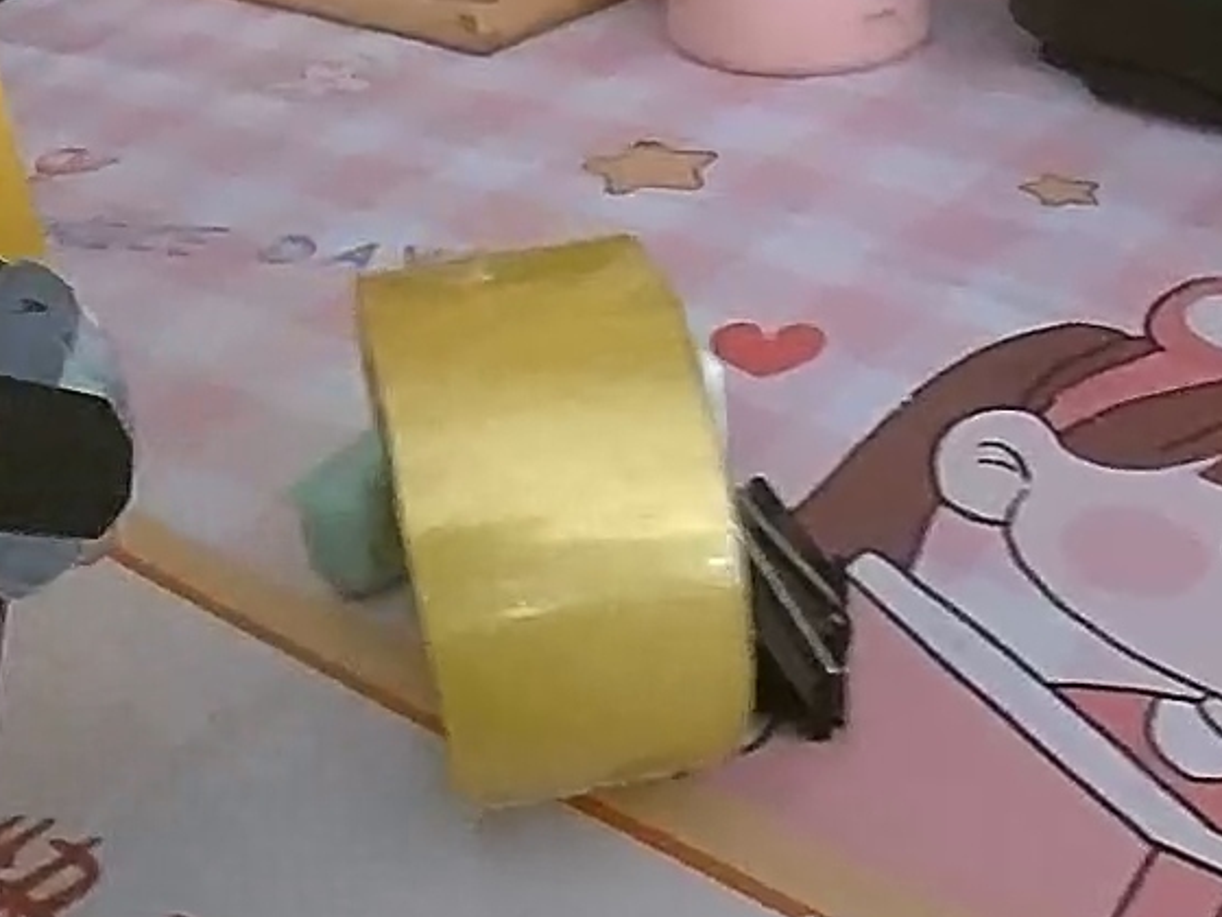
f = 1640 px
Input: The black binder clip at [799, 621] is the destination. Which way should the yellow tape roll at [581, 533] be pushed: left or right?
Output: right
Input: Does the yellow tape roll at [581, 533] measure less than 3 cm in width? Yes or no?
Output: no
